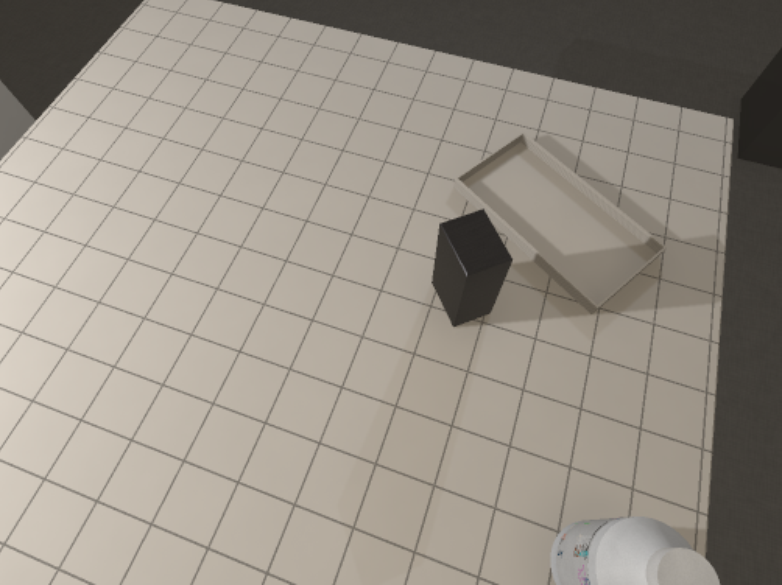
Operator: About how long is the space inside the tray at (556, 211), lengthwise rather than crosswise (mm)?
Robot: 183
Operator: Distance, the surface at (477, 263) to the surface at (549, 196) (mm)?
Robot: 193
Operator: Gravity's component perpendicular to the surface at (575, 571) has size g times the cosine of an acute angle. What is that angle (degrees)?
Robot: 90
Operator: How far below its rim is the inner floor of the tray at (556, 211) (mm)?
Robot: 13
